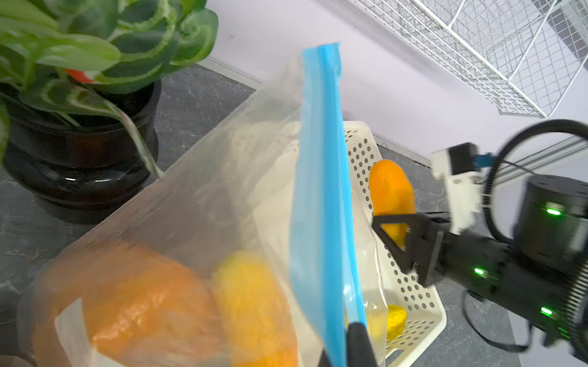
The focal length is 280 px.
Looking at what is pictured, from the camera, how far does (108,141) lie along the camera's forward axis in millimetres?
210

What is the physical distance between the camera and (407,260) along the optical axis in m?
0.278

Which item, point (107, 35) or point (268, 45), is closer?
point (107, 35)

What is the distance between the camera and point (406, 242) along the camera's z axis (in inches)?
10.90

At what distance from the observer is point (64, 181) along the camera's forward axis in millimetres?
255

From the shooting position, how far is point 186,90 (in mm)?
448

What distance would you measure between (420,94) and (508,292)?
0.422m

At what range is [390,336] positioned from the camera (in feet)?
1.360

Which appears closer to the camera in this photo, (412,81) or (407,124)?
(412,81)

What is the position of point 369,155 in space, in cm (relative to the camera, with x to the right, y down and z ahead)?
(13.8, -4.7, 48.3)

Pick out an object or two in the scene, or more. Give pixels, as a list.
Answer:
- zip-top bag (196, 202)

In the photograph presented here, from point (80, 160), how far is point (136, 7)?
130 millimetres

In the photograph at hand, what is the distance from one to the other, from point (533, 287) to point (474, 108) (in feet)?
1.560

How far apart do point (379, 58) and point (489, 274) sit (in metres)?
0.381

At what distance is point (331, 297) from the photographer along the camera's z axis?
0.251 ft

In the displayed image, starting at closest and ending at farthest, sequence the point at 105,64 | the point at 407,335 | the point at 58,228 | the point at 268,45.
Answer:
the point at 105,64, the point at 58,228, the point at 407,335, the point at 268,45

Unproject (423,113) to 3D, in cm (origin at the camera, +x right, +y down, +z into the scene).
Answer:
(28.6, -14.6, 57.8)

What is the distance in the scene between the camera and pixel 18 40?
0.369 ft
